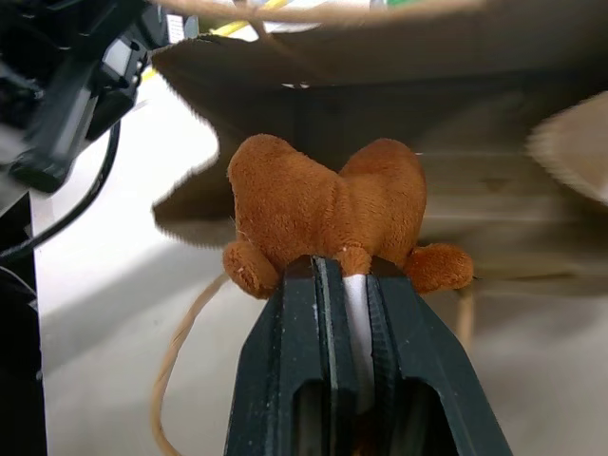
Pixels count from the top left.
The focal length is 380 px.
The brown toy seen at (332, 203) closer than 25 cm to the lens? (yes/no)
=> Yes
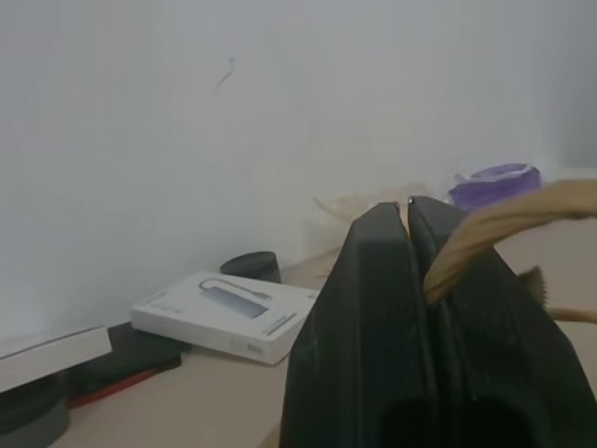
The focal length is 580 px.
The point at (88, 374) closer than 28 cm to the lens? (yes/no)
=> No
